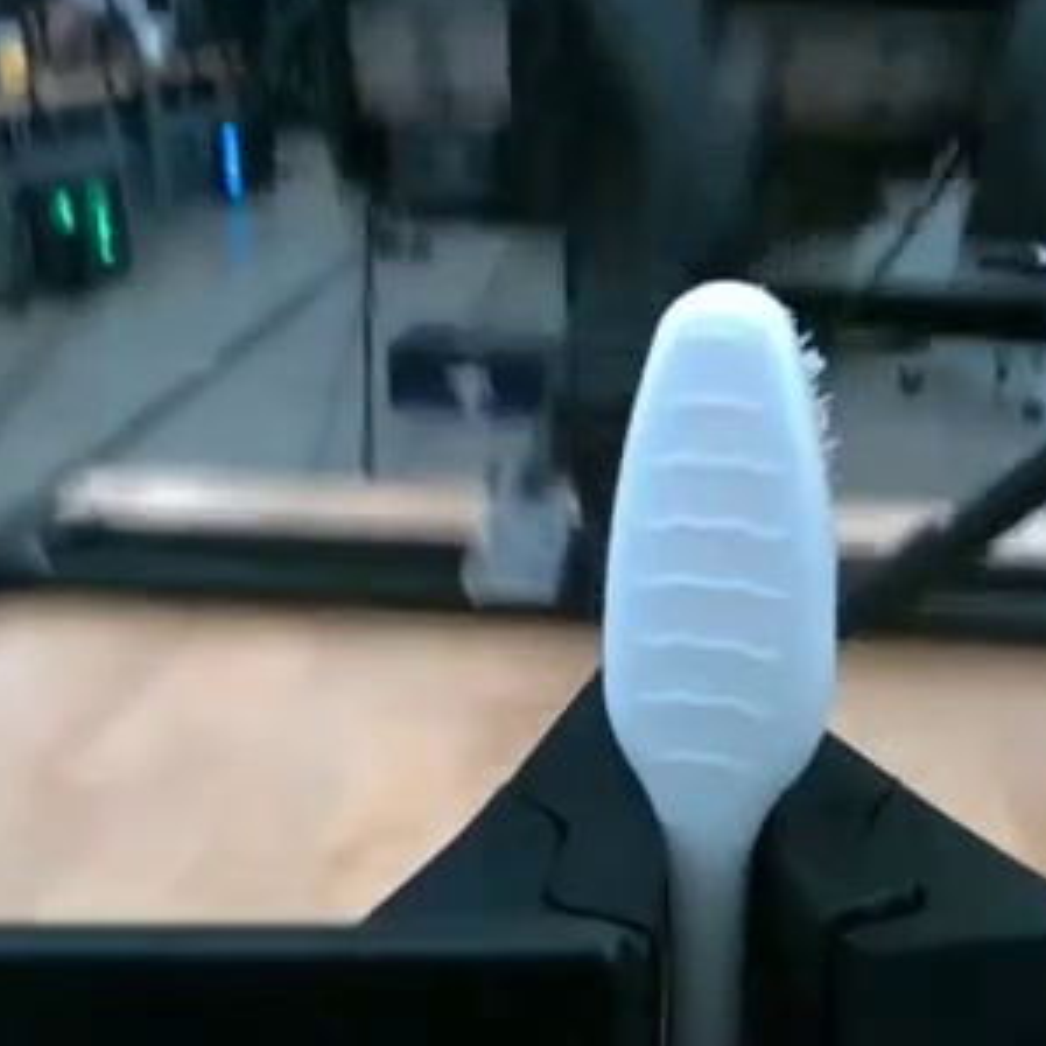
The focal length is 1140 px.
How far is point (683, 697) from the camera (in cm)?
7.6
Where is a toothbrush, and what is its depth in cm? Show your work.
Location: (722, 540)
Opposite edges: (606, 692), (834, 692)
Size in pixels = 834 − 606 = 228 px
Physical size ≈ 1.5 cm
Depth = focal length × physical size ÷ size in pixels = 1140 × 1.5 ÷ 228 = 7.5 cm
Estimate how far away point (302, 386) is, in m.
3.633
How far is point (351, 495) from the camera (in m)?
0.743
